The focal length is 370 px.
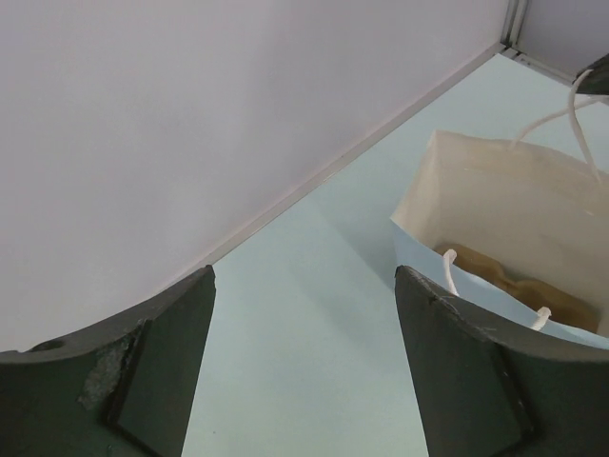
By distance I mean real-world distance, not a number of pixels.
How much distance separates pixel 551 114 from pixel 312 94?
1.384 feet

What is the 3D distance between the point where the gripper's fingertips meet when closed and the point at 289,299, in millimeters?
460

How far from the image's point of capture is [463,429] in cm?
8.5

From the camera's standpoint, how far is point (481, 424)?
0.251ft

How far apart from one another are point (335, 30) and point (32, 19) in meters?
0.364

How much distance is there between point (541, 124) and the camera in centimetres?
64.0

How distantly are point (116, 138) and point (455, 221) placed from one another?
443 mm

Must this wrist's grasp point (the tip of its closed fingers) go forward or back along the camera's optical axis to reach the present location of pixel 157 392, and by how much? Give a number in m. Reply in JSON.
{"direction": "back", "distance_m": 0.056}

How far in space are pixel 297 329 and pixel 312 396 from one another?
0.323 feet

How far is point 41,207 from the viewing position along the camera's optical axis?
44.7 centimetres

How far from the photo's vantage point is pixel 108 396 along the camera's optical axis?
0.230 feet

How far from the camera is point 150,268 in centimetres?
62.2

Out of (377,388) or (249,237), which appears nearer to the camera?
(377,388)

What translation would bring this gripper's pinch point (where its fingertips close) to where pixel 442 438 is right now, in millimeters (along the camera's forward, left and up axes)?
(-52, -38, -38)

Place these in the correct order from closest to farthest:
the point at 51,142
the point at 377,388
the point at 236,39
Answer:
the point at 51,142, the point at 236,39, the point at 377,388

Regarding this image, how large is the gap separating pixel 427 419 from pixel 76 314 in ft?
2.080

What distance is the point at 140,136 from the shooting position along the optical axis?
0.463 m

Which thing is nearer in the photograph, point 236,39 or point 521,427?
point 521,427

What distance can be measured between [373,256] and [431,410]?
0.500m

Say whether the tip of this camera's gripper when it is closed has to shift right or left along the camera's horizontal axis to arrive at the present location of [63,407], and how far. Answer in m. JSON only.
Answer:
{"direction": "left", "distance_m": 0.037}

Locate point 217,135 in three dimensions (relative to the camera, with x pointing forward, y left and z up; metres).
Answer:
(0.530, 0.126, 0.132)

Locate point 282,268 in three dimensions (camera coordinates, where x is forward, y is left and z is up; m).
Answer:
(0.630, 0.040, -0.066)

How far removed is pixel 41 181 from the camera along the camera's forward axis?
0.428 meters

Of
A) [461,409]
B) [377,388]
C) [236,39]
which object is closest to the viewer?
[461,409]

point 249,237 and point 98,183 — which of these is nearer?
point 98,183

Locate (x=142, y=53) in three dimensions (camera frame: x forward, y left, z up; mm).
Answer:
(403, 178, 191)

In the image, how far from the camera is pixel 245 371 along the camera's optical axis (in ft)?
1.827
